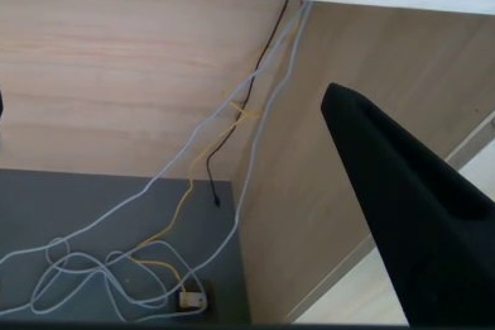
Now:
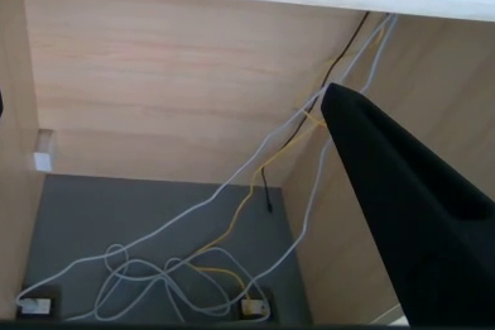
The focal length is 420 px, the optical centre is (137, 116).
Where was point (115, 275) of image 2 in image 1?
[54, 267]
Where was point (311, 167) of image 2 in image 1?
[250, 160]
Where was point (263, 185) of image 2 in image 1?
[208, 178]
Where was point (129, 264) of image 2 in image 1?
[69, 257]
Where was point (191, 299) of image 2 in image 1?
[128, 291]
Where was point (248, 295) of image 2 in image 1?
[184, 287]
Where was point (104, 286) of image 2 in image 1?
[42, 279]
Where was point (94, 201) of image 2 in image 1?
[40, 195]
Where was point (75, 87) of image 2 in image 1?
[10, 81]
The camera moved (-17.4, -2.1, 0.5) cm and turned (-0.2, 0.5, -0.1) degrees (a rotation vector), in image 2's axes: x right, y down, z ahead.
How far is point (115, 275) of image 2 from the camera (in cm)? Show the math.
Match in image 1: (54, 267)
Lens distortion: small
With the camera's turn undone = (54, 267) rotated by (0.2, -0.5, 0.1) degrees = (50, 265)
Disparity in x = 50 − 115 = -65 px
Pixels from centre = 50 − 137 = -87 px
Depth = (focal length × move right − pixels from centre × move ahead) ÷ disparity = (420 × (-17.4) − (-87) × 0.5) ÷ (-65) = (-7308 − (-43.5)) ÷ (-65) = -7264.5 ÷ (-65) = 111.8 cm
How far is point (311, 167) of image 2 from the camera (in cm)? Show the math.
Match in image 1: (250, 160)
Lens distortion: small
With the camera's turn undone = (250, 160) rotated by (0.2, -0.5, 0.1) degrees = (246, 159)
Disparity in x = 246 − 311 = -65 px
Pixels from centre = 246 − 137 = 109 px
Depth = (focal length × move right − pixels from centre × move ahead) ÷ disparity = (420 × (-17.4) − 109 × 0.5) ÷ (-65) = (-7308 − 54.5) ÷ (-65) = -7362.5 ÷ (-65) = 113.3 cm
